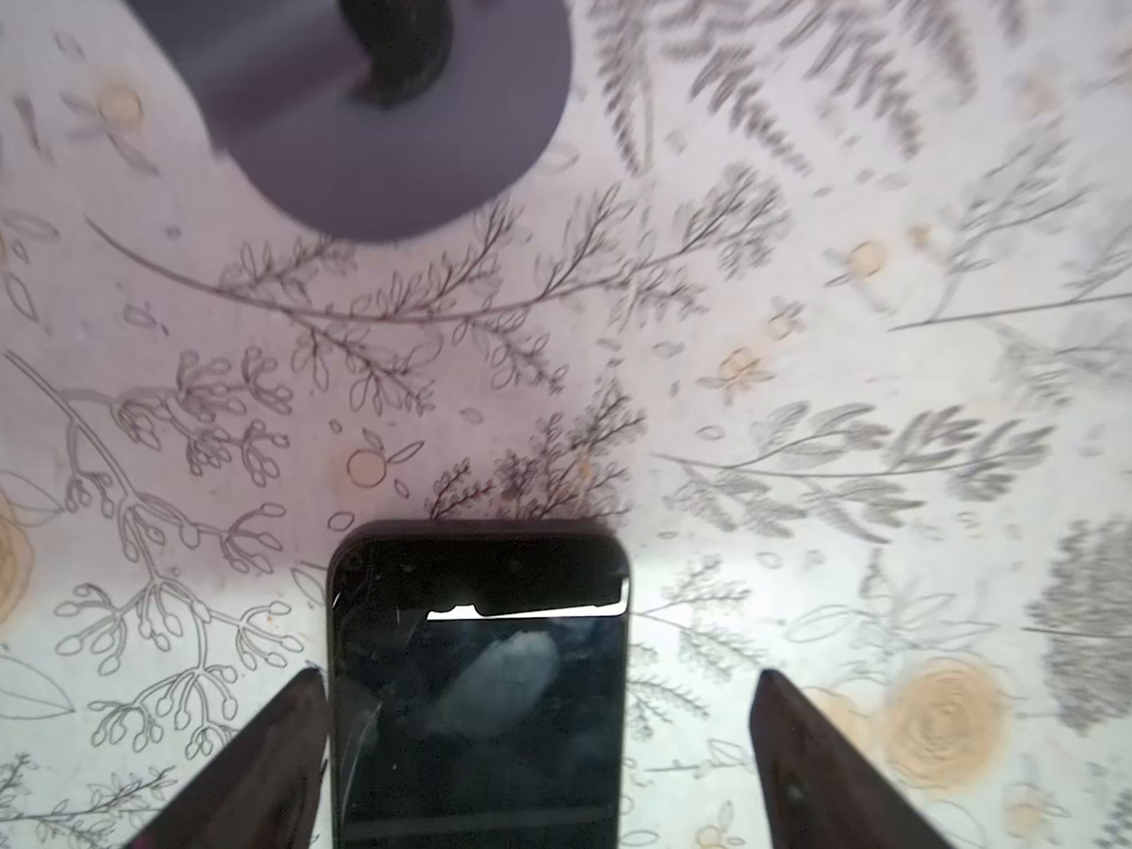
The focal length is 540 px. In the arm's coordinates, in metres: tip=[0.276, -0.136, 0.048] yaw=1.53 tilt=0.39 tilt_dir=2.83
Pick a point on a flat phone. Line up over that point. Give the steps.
Flat phone: at (476, 686)
Going straight down, the gripper lands at: (521, 605)
Offset right in the picture ≈ -0.011 m
Offset up in the picture ≈ -0.018 m
Picture right, in the arm's axes = (cos(yaw), sin(yaw)) = (cos(1.53), sin(1.53)) = (0.041, 0.999)
Picture up, in the arm's axes = (-sin(yaw), cos(yaw)) = (-0.999, 0.041)
Move = offset right × picture right + offset up × picture up = -0.011 × (0.041, 0.999) + (-0.018) × (-0.999, 0.041) = (0.018, -0.012) m
Target = tip + move = (0.276, -0.136) + (0.018, -0.012) = (0.294, -0.148) m
Length of the move = √(0.018² + (-0.012)²) = 0.022 m
Lined up before moving (within 0.02 m)? 0.022 ≥ 0.02, so no
